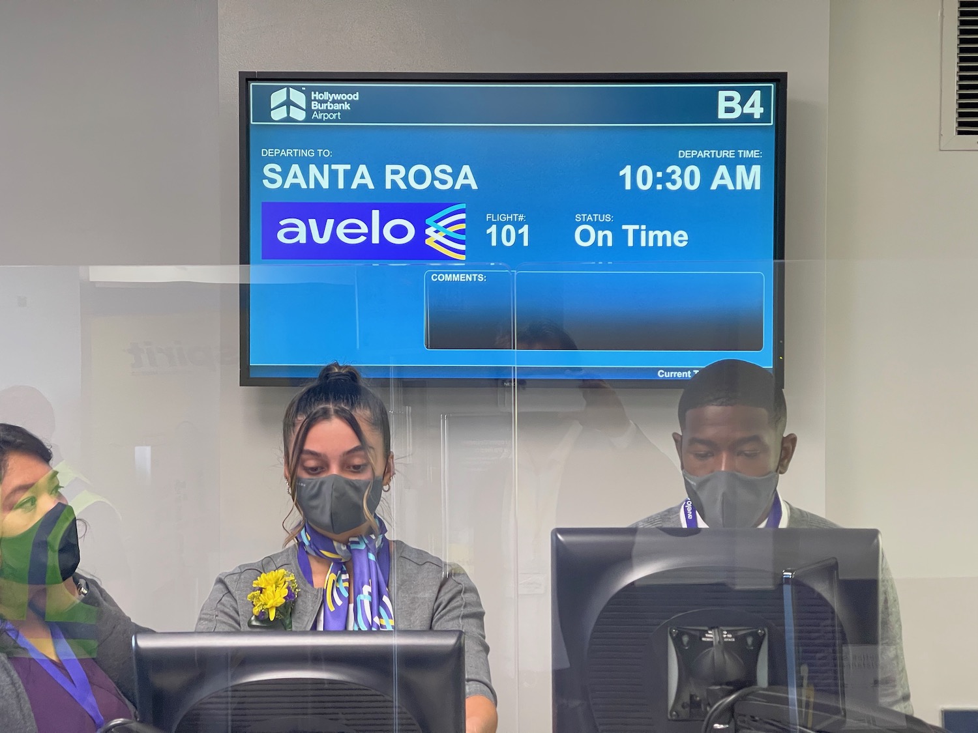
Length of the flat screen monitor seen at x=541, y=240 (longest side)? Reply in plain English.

From one end to the other, the flat screen monitor seen at x=541, y=240 is roughly 1.1 m.

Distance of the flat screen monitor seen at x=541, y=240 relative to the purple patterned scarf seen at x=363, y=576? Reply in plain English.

Measured in 3D, the distance from the purple patterned scarf seen at x=363, y=576 to the flat screen monitor seen at x=541, y=240 is 1.1 m.

